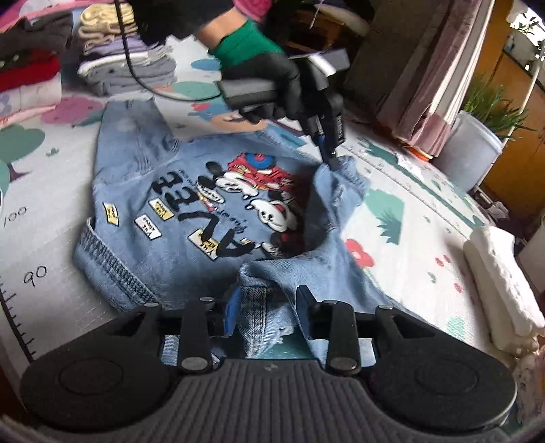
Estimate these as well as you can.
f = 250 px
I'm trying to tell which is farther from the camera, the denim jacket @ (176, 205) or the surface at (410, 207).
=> The surface at (410, 207)
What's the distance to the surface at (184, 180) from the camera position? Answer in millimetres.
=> Approximately 279 mm
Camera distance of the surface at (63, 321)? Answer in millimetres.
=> Approximately 135 mm
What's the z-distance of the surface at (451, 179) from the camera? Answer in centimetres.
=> Approximately 102.4 cm
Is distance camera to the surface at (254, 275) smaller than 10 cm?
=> No
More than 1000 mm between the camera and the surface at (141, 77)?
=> No
